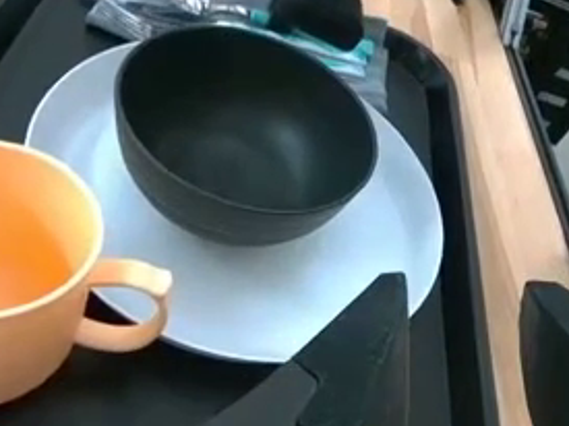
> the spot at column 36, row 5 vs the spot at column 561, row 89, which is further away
Of the spot at column 36, row 5 and the spot at column 561, row 89, the more remote from the camera is the spot at column 561, row 89.
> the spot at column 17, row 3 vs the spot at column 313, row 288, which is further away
Of the spot at column 17, row 3 and the spot at column 313, row 288, the more remote from the camera is the spot at column 17, row 3.
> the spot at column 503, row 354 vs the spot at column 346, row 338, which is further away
Of the spot at column 503, row 354 and the spot at column 346, row 338, the more remote from the camera is the spot at column 503, row 354.
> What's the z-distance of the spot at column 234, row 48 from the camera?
The spot at column 234, row 48 is at a depth of 43.7 cm.
